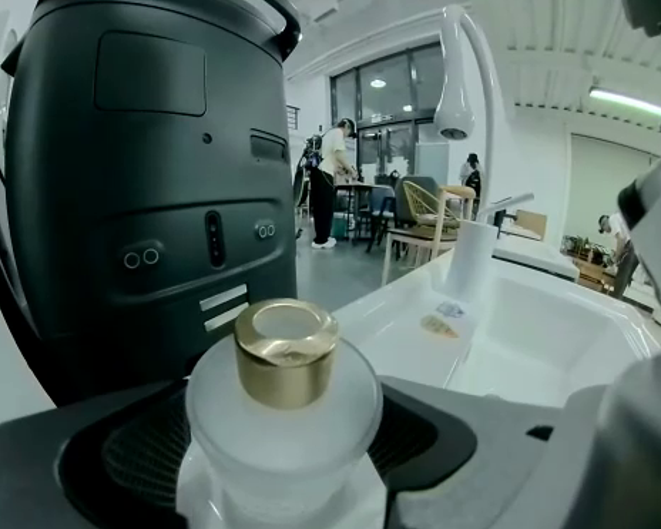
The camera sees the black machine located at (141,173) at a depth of 191 mm.
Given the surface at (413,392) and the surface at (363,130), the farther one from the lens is the surface at (363,130).
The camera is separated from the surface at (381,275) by 1765 mm.
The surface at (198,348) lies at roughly 296 mm from the camera.
